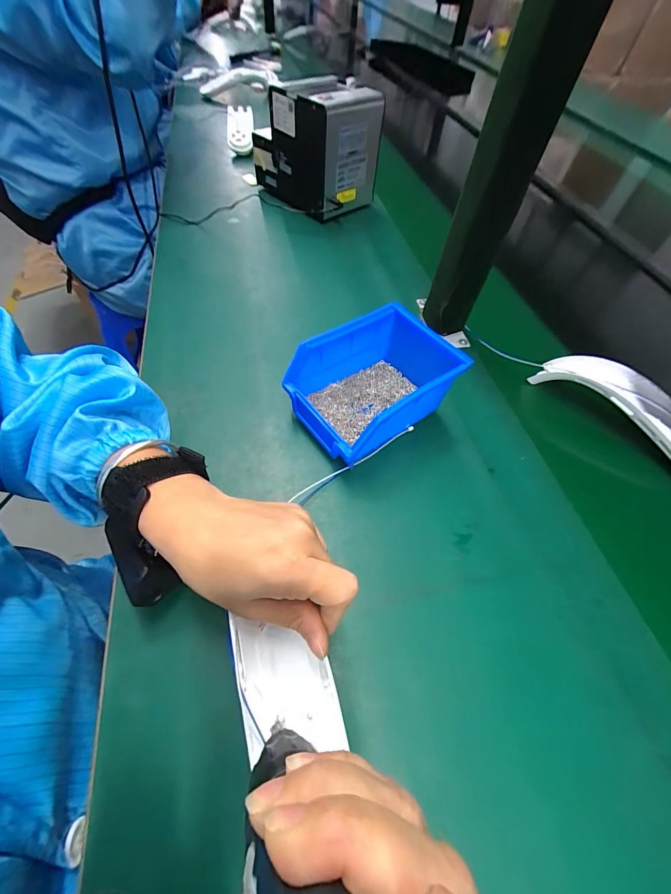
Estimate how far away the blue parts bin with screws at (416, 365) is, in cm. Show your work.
Opposite edges: (302, 425), (438, 335)
True size ≈ 16.1 cm
Apparent size = √((438 - 302)² + (425 - 335)²) = 163 px
Focal length ≈ 340 px
Distance from the camera = focal length · true size / apparent size = 340 · 16.1 / 163 = 33.6 cm
